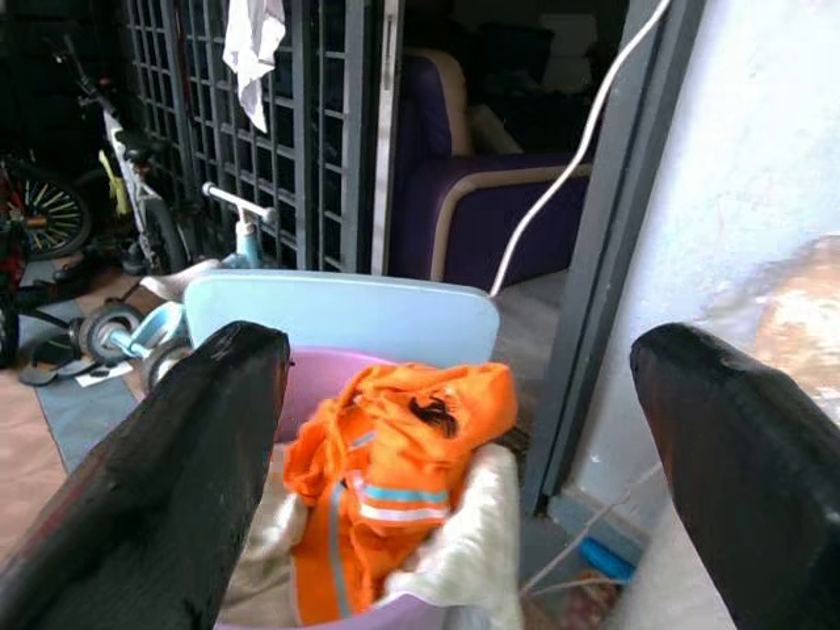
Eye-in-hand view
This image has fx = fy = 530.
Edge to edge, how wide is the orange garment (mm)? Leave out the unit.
214
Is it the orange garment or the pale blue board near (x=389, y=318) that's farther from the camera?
pale blue board
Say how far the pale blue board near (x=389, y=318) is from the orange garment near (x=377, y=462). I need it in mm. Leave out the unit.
215
